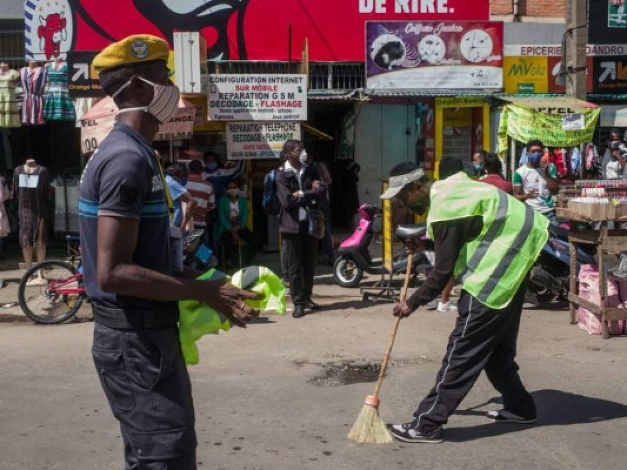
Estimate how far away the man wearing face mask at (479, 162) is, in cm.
1239.8
